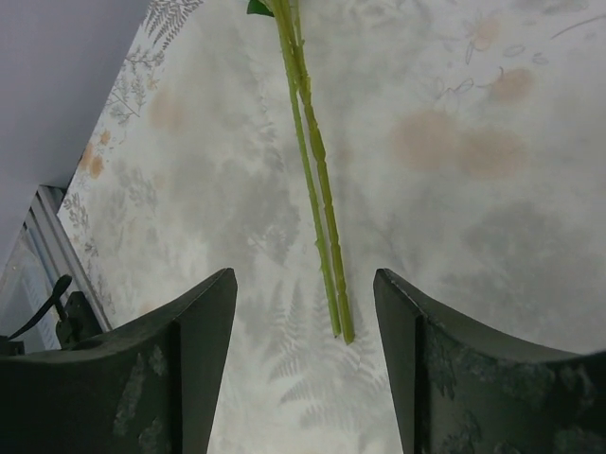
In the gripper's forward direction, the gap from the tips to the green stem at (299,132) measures 15.3 cm.
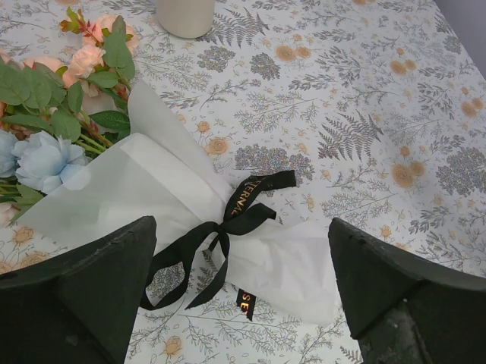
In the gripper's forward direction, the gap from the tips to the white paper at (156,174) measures 14.3 cm.
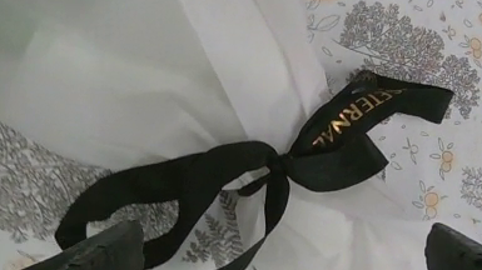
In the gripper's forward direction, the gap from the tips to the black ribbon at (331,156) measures 10.2 cm.
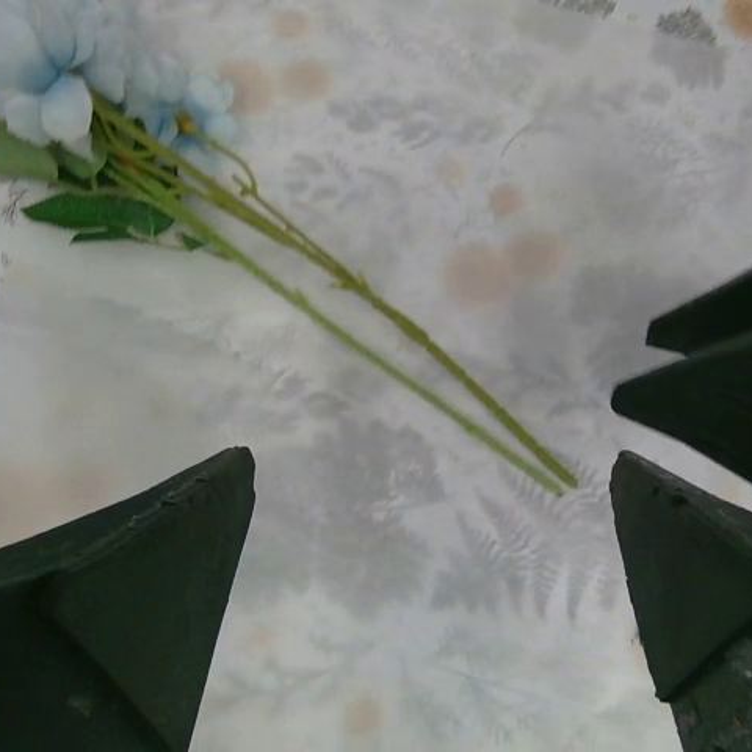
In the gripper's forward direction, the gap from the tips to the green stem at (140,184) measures 21.0 cm.
